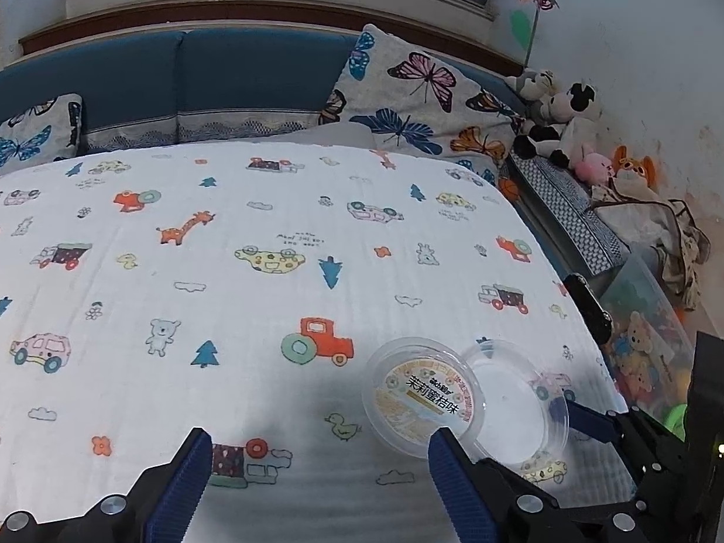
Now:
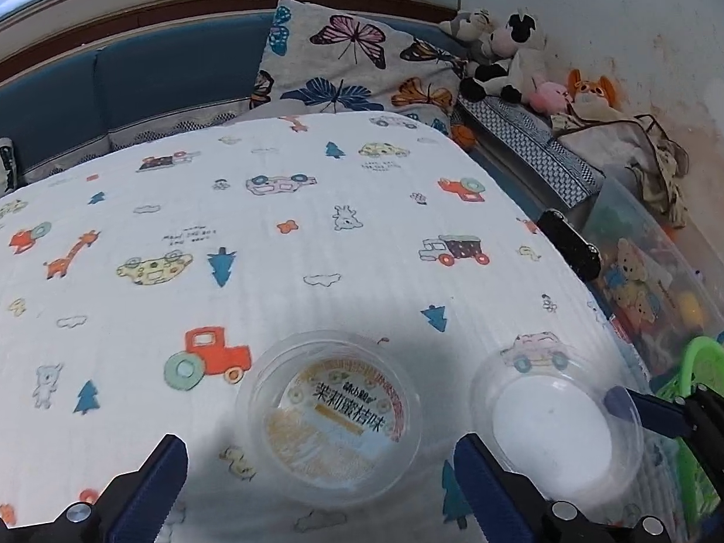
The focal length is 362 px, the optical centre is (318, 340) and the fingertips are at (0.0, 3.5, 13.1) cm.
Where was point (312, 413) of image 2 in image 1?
[404, 396]
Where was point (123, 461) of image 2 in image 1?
[240, 412]
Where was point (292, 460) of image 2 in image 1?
[395, 424]
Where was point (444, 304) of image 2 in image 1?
[493, 338]
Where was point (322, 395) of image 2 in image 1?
[412, 384]
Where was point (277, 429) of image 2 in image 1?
[381, 403]
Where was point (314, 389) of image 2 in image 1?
[407, 379]
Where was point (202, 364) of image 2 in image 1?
[314, 346]
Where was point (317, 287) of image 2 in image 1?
[405, 306]
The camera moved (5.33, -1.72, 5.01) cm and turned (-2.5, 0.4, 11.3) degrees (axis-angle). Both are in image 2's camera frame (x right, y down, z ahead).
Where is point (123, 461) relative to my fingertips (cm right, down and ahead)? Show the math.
In image 1: (240, 412)
Lens distortion: too large to triangulate
Depth by eye ~ 14.2 cm
Right of the camera ~ -9.0 cm
Down from the camera ~ 5.6 cm
Offset = (right, down, depth) - fingertips = (-9.0, 5.6, 14.2) - (0.0, 3.5, 13.1) = (-9.0, 2.1, 1.1) cm
Between the fingers? no
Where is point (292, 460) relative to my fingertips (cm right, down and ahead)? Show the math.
In image 1: (395, 424)
Lens distortion: small
Corrected for the turn = (395, 424) rotated by (2.5, -0.4, -11.3) degrees = (405, 391)
Disparity in x = 405 - 292 = 113 px
Pixels from centre = 405 - 318 = 87 px
Depth = (focal length * move right - pixels from centre * move ahead) / disparity = (362 * 5.33 - 87 * 5.01) / 113 = (1929.46 - 435.87) / 113 = 1493.59 / 113 = 13.2 cm
Right of the camera ~ -1.0 cm
Down from the camera ~ 4.6 cm
Offset = (right, down, depth) - fingertips = (-1.0, 4.6, 13.2) - (0.0, 3.5, 13.1) = (-1.0, 1.1, 0.1) cm
Between the fingers? maybe
